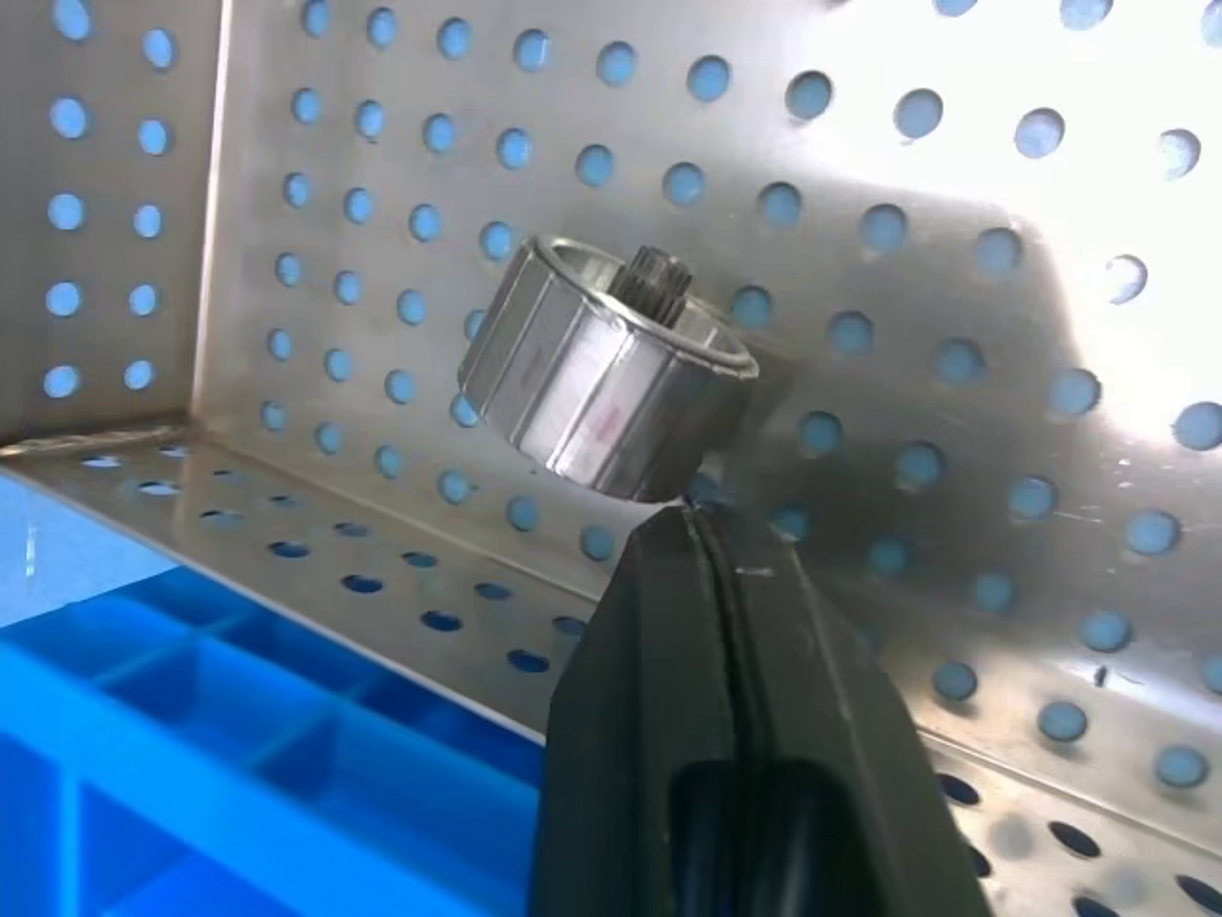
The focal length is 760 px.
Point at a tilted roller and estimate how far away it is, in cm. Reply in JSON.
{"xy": [608, 363], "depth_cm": 8.5}
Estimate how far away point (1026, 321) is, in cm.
10.1
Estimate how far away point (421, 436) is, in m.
0.144
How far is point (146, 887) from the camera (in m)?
0.137
